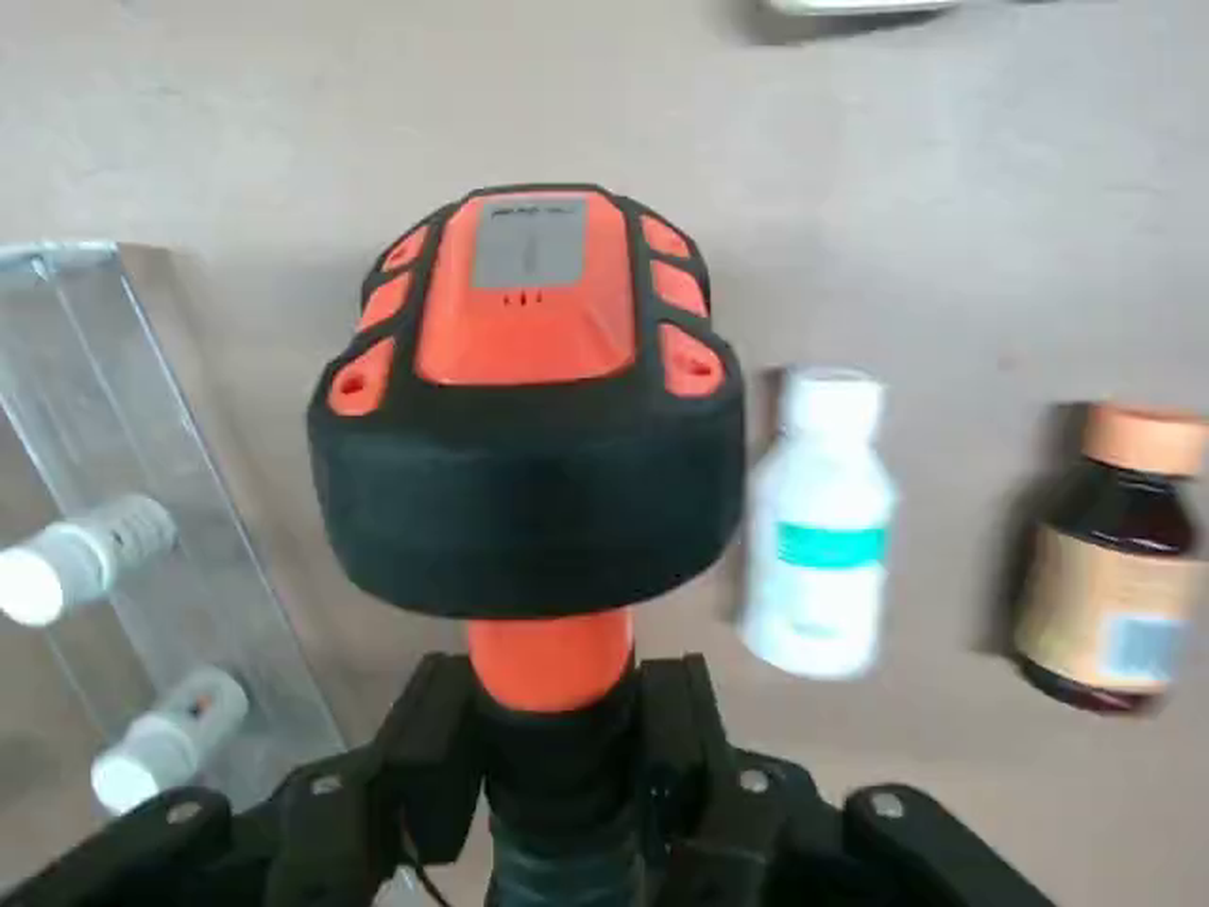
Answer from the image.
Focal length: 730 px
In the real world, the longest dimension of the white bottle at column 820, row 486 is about 101 millimeters.
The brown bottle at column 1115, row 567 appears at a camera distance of 228 millimeters.
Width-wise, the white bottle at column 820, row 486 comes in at 42 millimeters.
